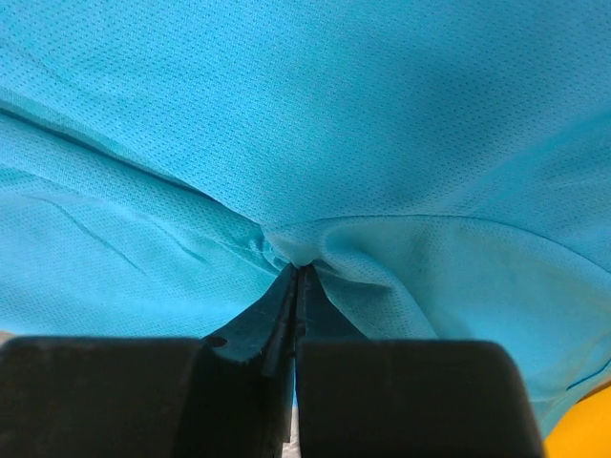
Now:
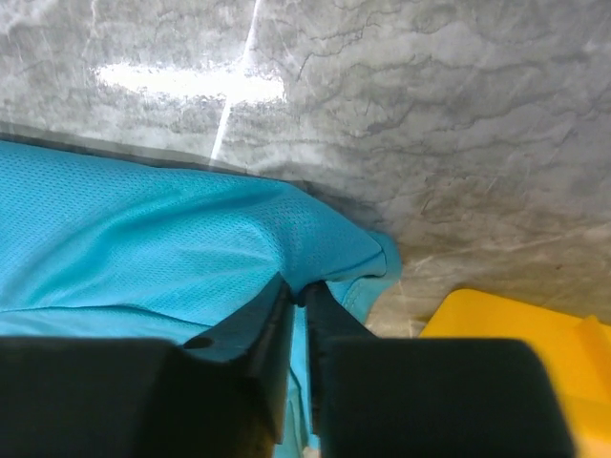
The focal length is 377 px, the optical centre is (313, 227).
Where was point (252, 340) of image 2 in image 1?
on the gripper
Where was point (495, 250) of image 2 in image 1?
out of view
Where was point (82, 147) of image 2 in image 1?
out of view
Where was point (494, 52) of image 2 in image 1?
out of view
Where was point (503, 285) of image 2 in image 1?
out of view
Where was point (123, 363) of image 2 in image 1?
on the gripper
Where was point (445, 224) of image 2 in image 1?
out of view
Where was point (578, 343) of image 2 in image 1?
out of view
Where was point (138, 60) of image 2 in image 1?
out of view
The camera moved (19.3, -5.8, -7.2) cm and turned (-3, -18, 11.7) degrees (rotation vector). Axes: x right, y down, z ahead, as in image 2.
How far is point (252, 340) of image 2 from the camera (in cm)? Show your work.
In image 1: it moves with the camera, so can't triangulate
Estimated depth ≈ 7.7 cm
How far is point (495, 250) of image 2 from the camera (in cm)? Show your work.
In image 1: out of view, so can't triangulate
Estimated depth ≈ 14.4 cm
